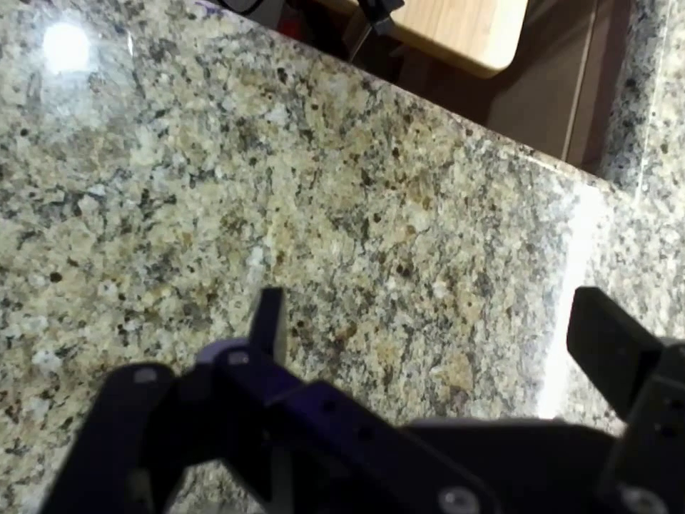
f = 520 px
How far back from the lens is the wooden board at (x=452, y=25)? [centimeters] 41.4 cm
depth of the point at (x=83, y=265)
[centimeters] 26.0 cm
How far off is the point at (x=571, y=142) from whoever took this picture? [centimeters] 49.7 cm
How far away does the point at (x=545, y=379) sit from the point where this was shot? [centimeters] 33.4 cm
Depth check: which is nearer the camera, the point at (x=114, y=282) or the point at (x=467, y=235)? the point at (x=114, y=282)
Is the point at (x=554, y=274) at a shallower depth than the point at (x=251, y=290)? Reply YES or NO. NO
